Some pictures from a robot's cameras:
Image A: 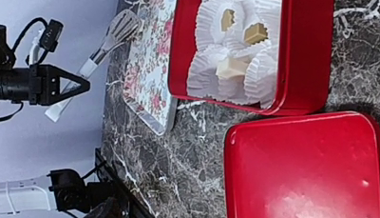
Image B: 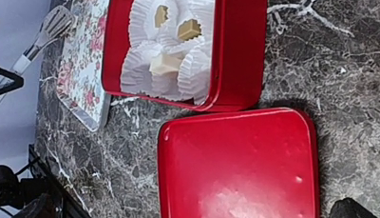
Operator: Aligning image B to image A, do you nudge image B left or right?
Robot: right
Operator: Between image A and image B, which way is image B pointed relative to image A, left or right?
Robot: right
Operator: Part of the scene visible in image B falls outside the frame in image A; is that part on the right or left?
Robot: right
